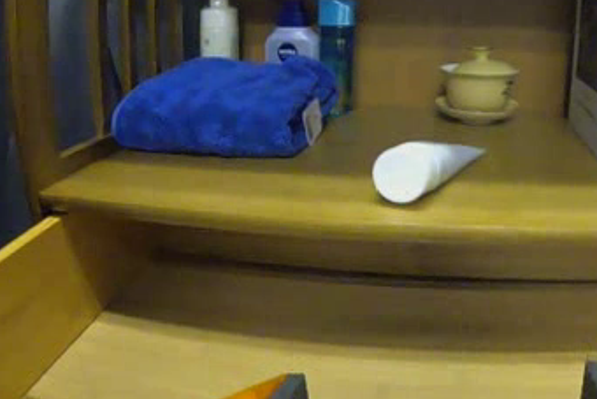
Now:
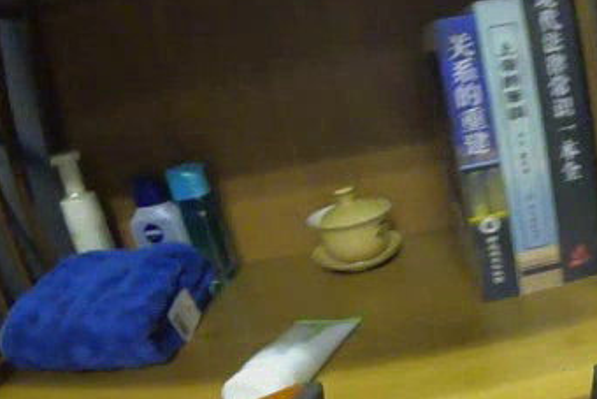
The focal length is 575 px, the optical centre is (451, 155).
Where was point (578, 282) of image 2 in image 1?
out of view
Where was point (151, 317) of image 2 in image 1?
[292, 108]
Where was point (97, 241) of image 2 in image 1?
[226, 52]
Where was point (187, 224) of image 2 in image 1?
[323, 49]
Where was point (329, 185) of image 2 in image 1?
[464, 46]
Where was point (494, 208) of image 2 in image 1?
out of view
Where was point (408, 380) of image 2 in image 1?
[533, 194]
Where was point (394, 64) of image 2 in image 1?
out of view
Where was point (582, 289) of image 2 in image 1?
out of view
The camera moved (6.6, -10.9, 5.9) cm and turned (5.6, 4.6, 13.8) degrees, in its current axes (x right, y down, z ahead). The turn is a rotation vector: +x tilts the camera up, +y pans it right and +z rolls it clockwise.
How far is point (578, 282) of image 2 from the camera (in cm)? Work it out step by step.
Match in image 1: out of view, so can't triangulate
Depth ≈ 45.6 cm
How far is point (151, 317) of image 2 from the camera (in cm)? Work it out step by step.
Match in image 1: (292, 108)
Lens distortion: too large to triangulate
Depth ≈ 39.7 cm
